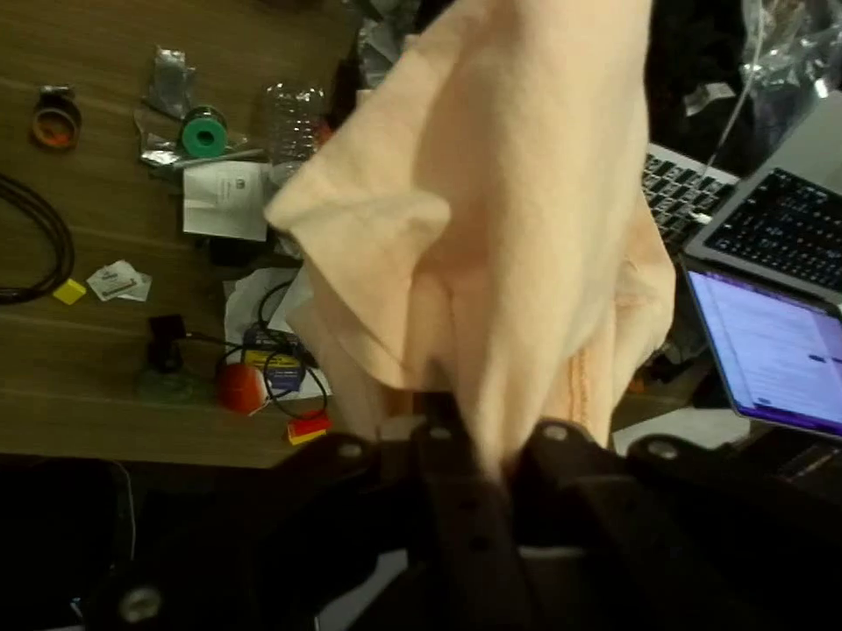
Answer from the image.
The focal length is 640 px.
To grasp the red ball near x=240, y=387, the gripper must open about 7.2 centimeters.
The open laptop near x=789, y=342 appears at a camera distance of 80.4 centimeters.
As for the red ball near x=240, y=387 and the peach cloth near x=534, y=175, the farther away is the red ball.
